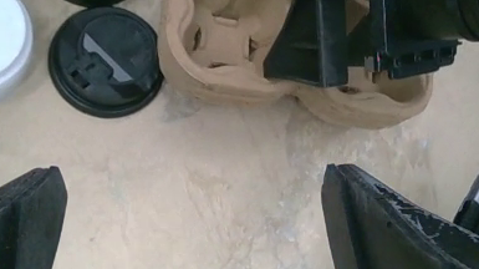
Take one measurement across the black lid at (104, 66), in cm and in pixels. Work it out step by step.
Physical size ~ 8.6 cm
Edge pixels: (95, 8), (112, 117)
Size in the image = sqrt((112 - 95)**2 + (117 - 8)**2) = 110 px
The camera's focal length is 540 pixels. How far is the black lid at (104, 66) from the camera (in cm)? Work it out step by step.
Depth = focal length * physical size / size in the image = 540 * 8.6 / 110 = 42.2 cm
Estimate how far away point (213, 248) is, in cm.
40.0
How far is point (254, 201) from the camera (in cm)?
42.3
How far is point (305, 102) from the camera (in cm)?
43.0
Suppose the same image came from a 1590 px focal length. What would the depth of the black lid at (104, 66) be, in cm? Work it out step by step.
Depth = focal length * physical size / size in the image = 1590 * 8.6 / 110 = 124.3 cm
